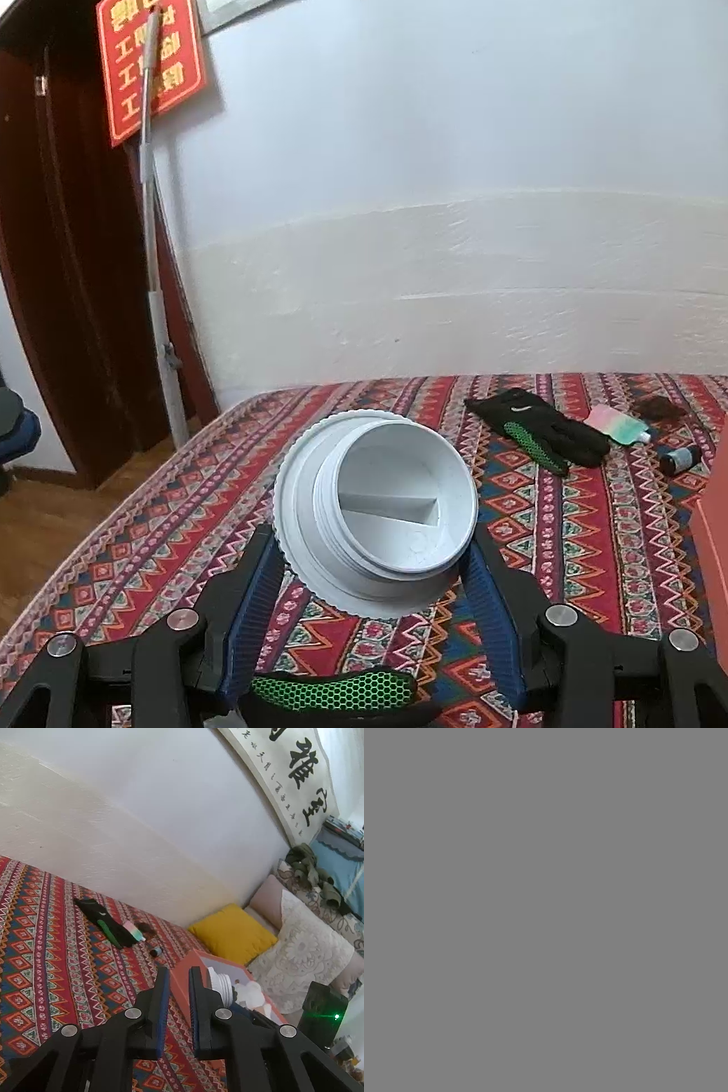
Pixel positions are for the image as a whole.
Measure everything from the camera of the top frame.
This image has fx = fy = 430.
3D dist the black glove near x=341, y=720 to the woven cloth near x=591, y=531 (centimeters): 28.9
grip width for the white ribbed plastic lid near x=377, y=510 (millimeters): 50
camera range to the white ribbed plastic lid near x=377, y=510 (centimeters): 10.6
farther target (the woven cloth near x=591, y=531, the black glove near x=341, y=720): woven cloth
